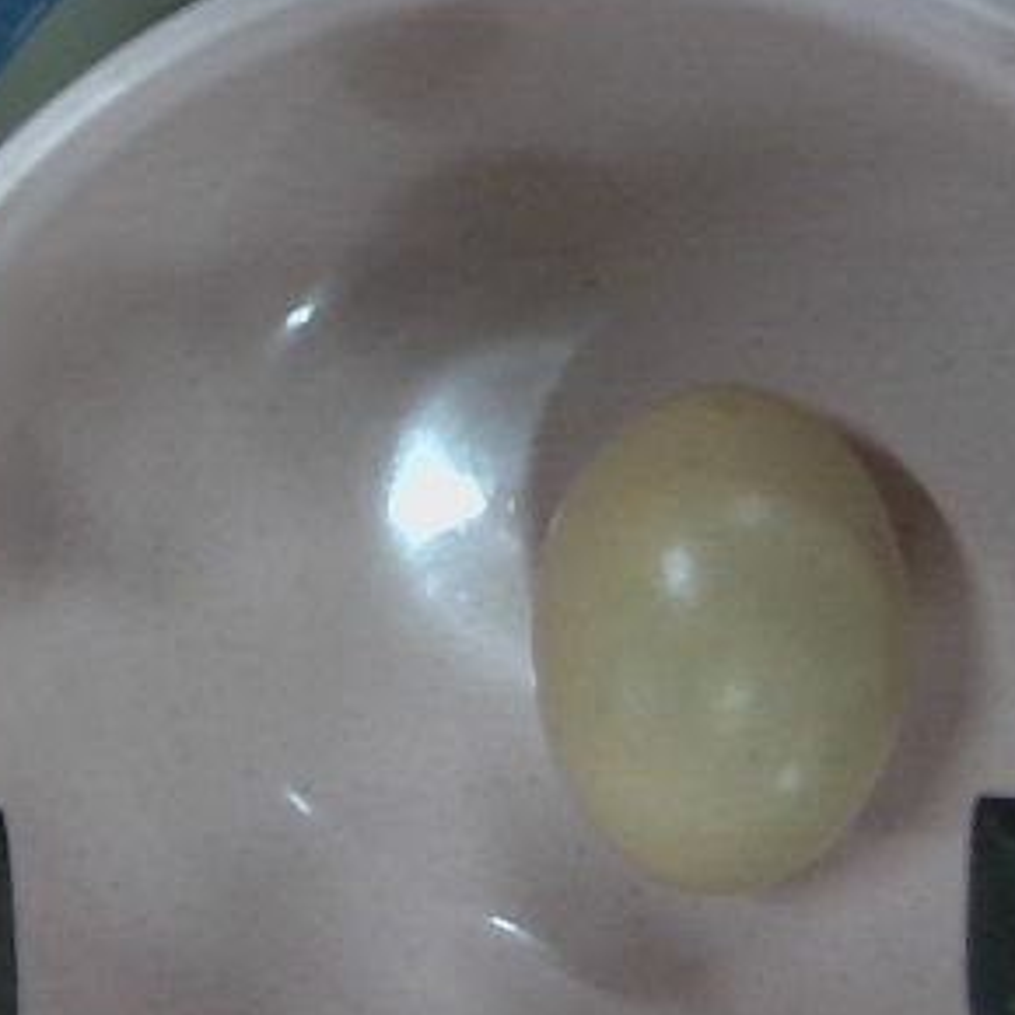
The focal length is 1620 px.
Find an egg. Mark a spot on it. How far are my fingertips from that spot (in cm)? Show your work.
Where the fingertips would meet: pixel (478, 854), depth ≈ 16.0 cm
Egg: pixel (719, 607), depth ≈ 18.1 cm
Ahead = object depth − fingertip depth = 18.1 − 16.0 = 2.1 cm
Right of the fingertips ≈ 2.9 cm
Down from the fingertips ≈ -2.0 cm
Total distance = √(ahead² + right² + down²) = √(2.1² + 2.9² + (-2.0)²) = 4.1 cm
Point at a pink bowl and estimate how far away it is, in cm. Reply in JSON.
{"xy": [215, 414], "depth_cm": 19.4}
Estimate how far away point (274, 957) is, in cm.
19.2
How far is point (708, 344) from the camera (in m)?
0.197
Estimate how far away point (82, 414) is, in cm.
17.5
